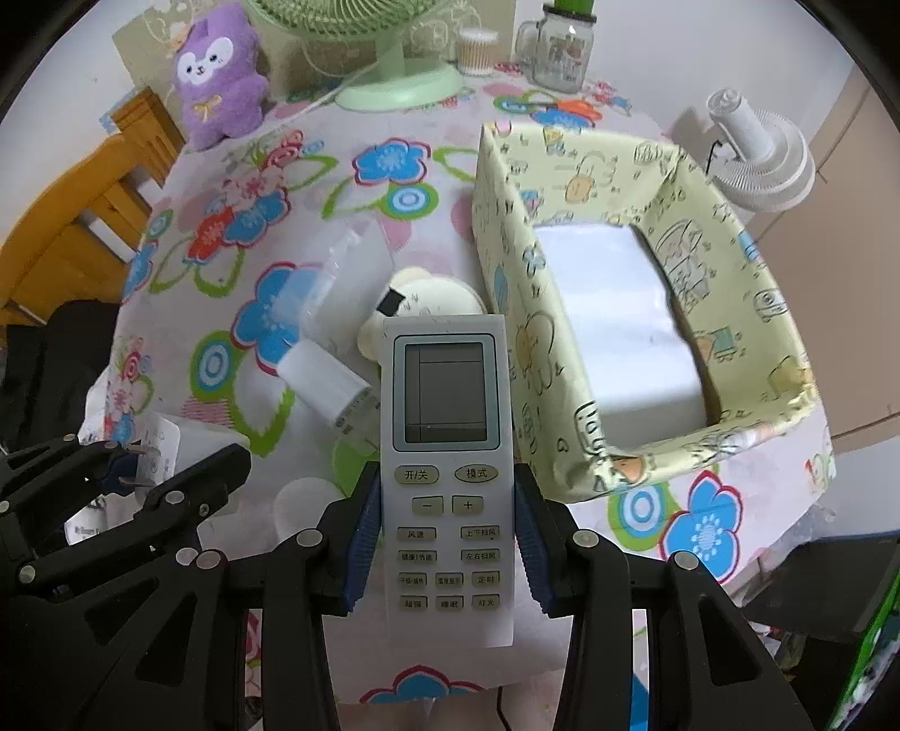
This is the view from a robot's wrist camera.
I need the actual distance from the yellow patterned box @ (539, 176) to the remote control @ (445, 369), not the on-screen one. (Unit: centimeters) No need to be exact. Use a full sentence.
A string stretched from the yellow patterned box @ (539, 176) to the remote control @ (445, 369) would measure 16 centimeters.

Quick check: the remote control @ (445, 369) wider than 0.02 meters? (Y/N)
Y

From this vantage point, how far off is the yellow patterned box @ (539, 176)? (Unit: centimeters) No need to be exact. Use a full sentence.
From where the picture was taken, the yellow patterned box @ (539, 176) is about 19 centimeters away.

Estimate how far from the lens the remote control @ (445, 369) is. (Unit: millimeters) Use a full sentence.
The z-distance from the camera to the remote control @ (445, 369) is 116 millimeters.

